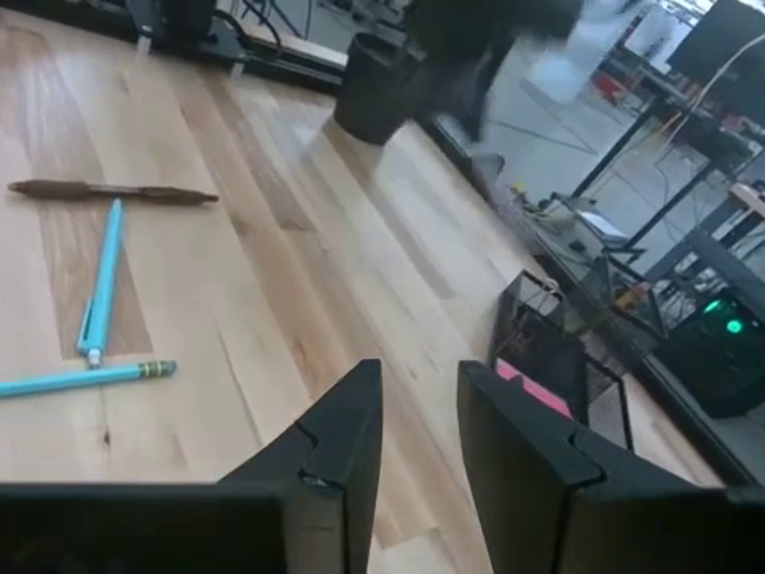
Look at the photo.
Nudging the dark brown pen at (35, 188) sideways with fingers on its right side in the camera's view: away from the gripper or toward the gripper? Away from the gripper
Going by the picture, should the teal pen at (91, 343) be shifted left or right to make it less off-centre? Right
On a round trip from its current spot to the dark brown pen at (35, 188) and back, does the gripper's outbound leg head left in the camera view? Yes
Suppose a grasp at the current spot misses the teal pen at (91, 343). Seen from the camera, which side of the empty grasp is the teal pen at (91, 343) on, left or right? Left
